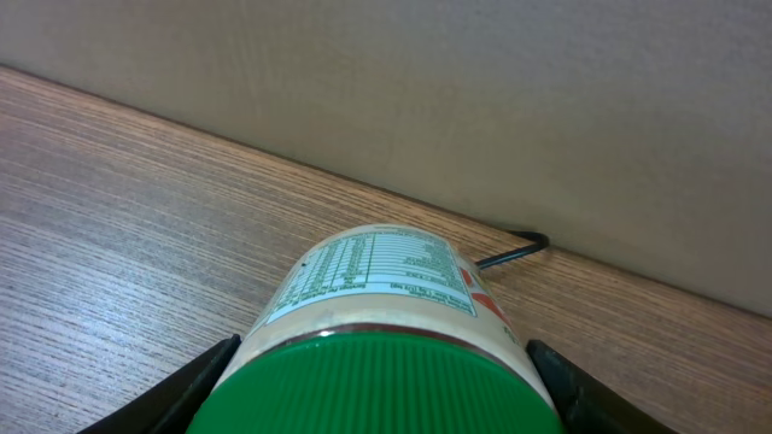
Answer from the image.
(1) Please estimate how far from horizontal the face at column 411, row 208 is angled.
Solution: Around 0 degrees
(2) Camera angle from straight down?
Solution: Around 27 degrees
